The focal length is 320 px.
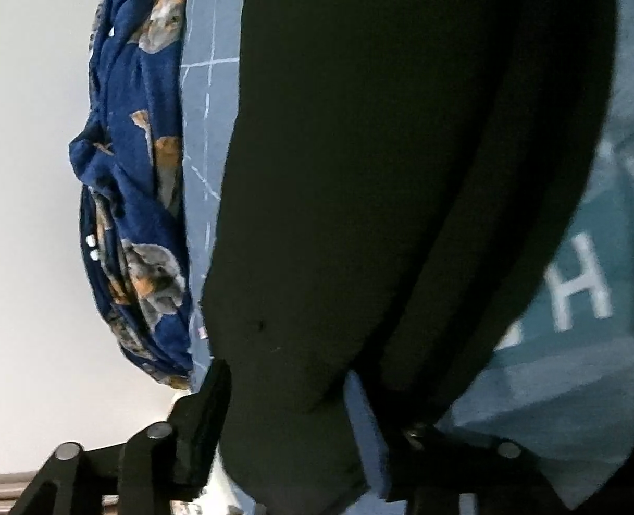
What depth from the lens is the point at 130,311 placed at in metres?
0.47

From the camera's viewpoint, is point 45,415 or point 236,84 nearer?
point 236,84

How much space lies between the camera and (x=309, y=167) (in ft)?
0.34

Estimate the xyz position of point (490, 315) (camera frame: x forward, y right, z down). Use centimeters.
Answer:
(6.7, 4.1, 1.3)

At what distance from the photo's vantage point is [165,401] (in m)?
0.85

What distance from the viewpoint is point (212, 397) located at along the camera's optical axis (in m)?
0.09

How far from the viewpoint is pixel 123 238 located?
16.18 inches

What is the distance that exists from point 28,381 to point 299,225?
3.175 ft

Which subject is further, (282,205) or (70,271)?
(70,271)

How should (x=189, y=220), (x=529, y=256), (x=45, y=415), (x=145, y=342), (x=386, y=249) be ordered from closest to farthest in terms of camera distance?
(x=529, y=256)
(x=386, y=249)
(x=189, y=220)
(x=145, y=342)
(x=45, y=415)

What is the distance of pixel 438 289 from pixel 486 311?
0.044 feet

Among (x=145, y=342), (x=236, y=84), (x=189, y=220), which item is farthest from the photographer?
(x=145, y=342)

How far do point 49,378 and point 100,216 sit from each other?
57.9 centimetres

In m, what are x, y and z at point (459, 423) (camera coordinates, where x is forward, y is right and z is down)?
(0.078, 0.043, 0.047)

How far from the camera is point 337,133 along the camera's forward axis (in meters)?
0.09

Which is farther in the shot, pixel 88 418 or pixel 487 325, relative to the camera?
pixel 88 418

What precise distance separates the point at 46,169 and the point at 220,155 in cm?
46.4

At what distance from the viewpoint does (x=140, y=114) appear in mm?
338

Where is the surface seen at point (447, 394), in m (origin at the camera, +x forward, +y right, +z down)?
(0.080, 0.038, 0.038)

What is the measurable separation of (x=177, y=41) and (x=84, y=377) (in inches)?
33.01

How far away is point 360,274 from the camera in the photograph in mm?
94

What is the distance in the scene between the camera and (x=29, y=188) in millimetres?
400
